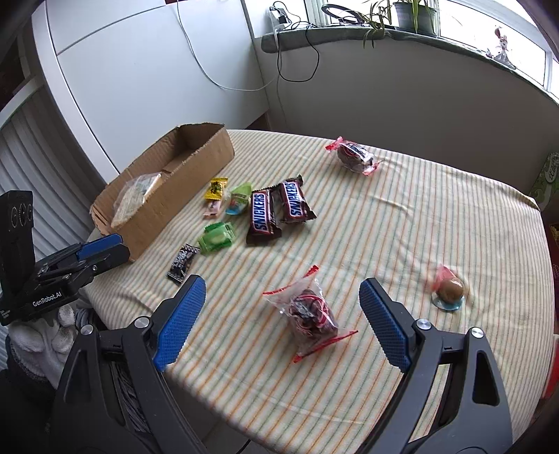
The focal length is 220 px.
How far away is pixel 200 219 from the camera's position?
0.288 m

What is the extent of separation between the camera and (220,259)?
23.7 centimetres

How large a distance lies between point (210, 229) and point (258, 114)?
65.9 centimetres

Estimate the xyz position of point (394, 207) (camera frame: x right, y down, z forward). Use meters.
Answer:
(0.140, -0.016, 0.237)

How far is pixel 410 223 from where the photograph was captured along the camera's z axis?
0.218 metres

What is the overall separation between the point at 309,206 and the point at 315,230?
0.123 ft

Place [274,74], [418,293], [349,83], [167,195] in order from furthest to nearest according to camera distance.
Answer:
[274,74], [349,83], [167,195], [418,293]

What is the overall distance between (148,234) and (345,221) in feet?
0.860

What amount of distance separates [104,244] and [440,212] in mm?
379

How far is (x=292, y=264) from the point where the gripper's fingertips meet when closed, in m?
0.090

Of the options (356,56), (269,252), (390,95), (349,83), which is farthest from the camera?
(349,83)

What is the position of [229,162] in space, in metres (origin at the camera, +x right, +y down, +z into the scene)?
(-0.089, -0.102, 0.361)

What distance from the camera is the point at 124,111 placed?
1.145 feet

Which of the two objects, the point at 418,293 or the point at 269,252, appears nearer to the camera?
the point at 418,293

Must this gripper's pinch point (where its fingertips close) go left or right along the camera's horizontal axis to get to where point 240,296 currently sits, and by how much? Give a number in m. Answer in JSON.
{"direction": "left", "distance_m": 0.041}

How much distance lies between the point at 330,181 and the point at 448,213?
167 millimetres

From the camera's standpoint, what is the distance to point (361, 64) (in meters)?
0.488

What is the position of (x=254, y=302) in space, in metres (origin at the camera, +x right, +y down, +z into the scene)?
(-0.025, 0.080, 0.198)

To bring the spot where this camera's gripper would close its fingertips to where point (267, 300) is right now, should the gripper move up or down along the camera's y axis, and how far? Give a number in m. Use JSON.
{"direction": "down", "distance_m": 0.041}

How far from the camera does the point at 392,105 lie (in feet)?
1.758

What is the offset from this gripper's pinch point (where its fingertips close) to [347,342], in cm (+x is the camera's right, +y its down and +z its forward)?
(5.6, 6.8, 2.8)

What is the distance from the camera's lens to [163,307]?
0.077 meters

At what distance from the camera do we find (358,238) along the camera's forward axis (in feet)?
0.730

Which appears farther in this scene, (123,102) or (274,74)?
(274,74)

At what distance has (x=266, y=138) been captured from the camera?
0.388 m

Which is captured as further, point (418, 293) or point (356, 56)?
point (356, 56)

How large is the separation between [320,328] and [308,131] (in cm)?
77.4
